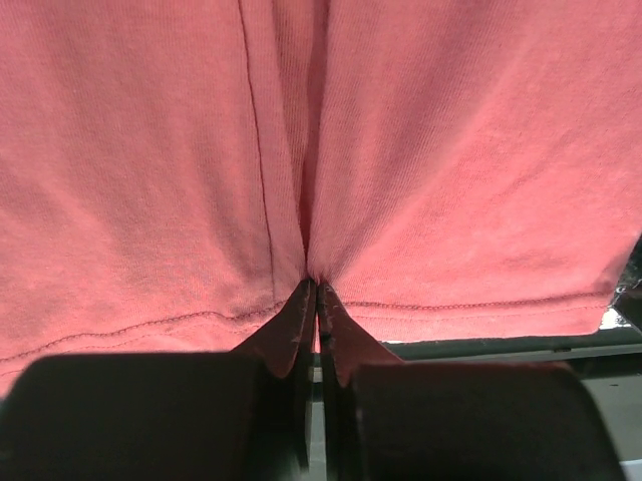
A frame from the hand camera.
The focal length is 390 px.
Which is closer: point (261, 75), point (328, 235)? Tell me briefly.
Pretty sure it's point (261, 75).
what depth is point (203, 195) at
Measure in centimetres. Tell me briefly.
About 12.1 centimetres.
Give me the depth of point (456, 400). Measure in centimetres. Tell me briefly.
About 3.2 centimetres from the camera.
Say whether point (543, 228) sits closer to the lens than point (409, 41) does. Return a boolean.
False
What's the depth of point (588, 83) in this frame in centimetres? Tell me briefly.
Close to 11.3 centimetres.
